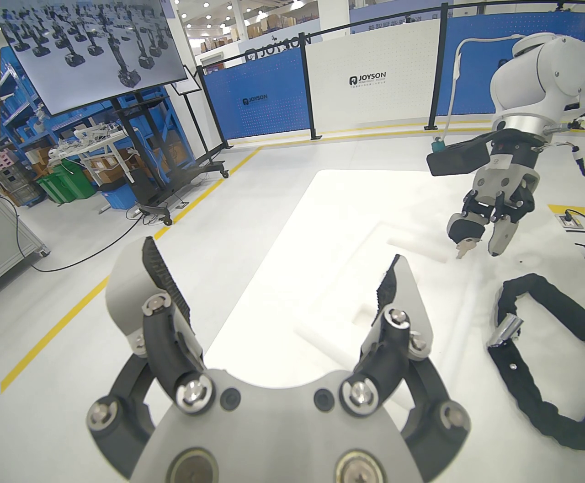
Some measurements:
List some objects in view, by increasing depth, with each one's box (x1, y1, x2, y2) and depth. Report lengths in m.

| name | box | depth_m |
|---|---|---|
| black monitor stand | [110, 92, 229, 225] | 2.035 |
| blue metal shelf | [51, 105, 106, 132] | 2.191 |
| white barrier panel | [306, 19, 440, 131] | 2.292 |
| cardboard box | [98, 165, 124, 183] | 2.357 |
| blue plastic bin | [101, 184, 137, 209] | 2.418 |
| cardboard box | [154, 141, 188, 173] | 2.835 |
| blue barrier panel | [205, 48, 309, 139] | 2.867 |
| green plastic bin | [53, 160, 96, 199] | 2.923 |
| cardboard box | [266, 14, 282, 29] | 2.954 |
| green plastic bin | [37, 173, 76, 204] | 3.042 |
| cardboard box | [247, 21, 263, 38] | 3.114 |

